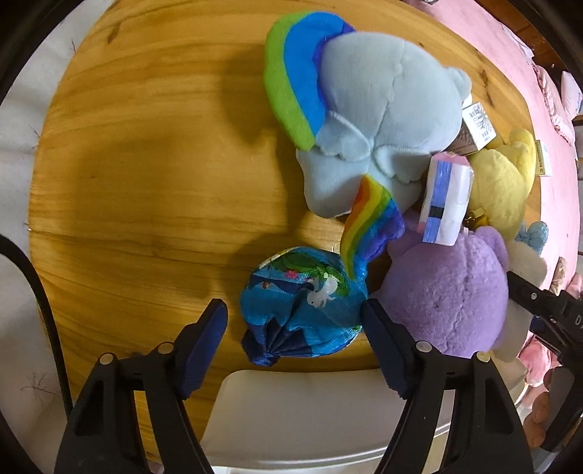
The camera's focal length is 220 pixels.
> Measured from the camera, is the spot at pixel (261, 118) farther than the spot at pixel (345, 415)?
Yes
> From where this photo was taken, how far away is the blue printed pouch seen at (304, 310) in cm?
I'd estimate 10.1 centimeters.
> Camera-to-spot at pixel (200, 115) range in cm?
Its depth is about 12.2 centimeters.
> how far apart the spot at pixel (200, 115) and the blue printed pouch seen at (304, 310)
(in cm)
Approximately 13.6 centimeters.
